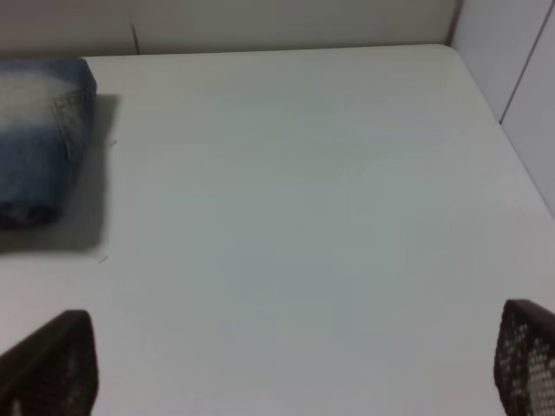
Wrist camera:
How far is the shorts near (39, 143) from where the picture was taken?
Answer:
45.4 centimetres
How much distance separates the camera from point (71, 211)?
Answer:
47.8 centimetres
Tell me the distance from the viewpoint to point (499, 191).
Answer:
51.3 centimetres
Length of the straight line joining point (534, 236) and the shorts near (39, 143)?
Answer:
44.0 centimetres
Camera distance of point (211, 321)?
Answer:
40.7 centimetres
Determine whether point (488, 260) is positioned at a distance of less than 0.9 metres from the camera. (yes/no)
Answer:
yes
